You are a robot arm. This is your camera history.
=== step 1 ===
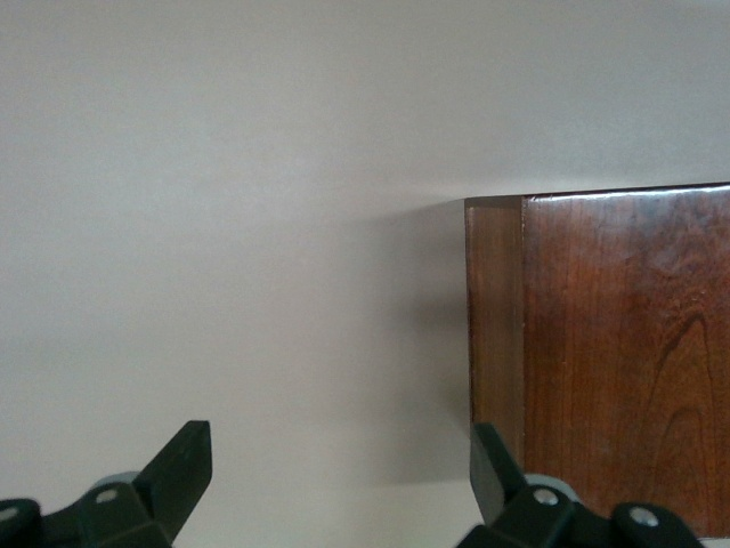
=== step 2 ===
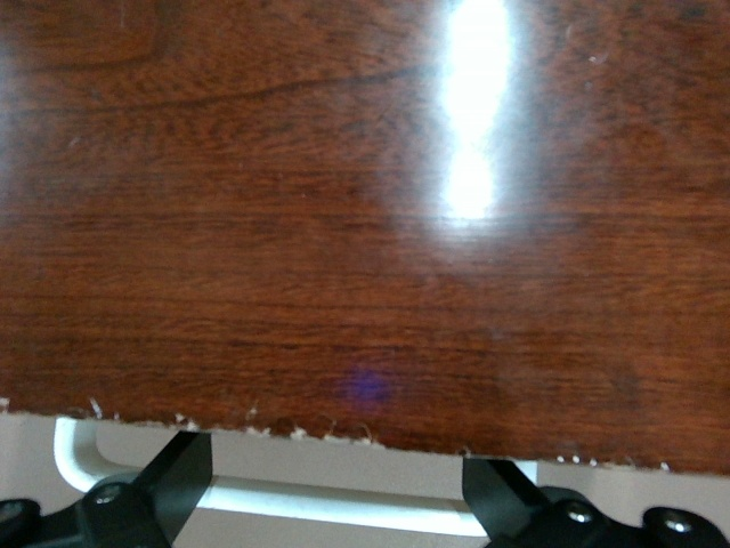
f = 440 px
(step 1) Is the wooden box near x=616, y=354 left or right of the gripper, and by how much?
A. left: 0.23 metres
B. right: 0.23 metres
B.
